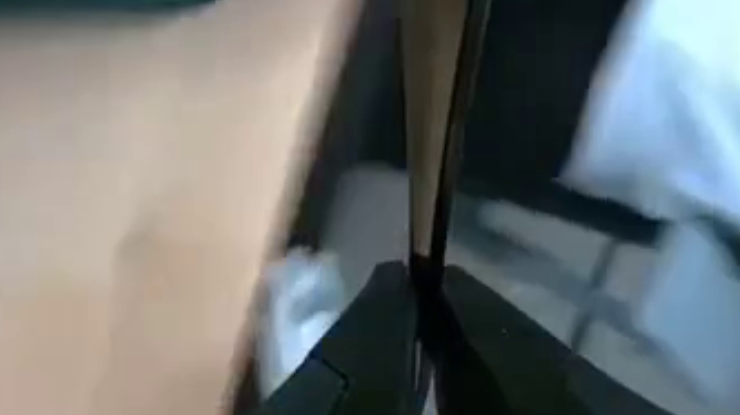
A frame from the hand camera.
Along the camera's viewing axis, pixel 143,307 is 23.5 centimeters out.
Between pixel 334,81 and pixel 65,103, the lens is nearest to pixel 65,103.
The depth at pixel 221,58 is 22.4 centimeters.
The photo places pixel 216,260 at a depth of 24.6 centimeters.
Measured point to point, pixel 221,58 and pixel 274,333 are 10.3 centimeters apart.
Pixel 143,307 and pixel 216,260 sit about 2.8 centimeters from each other.
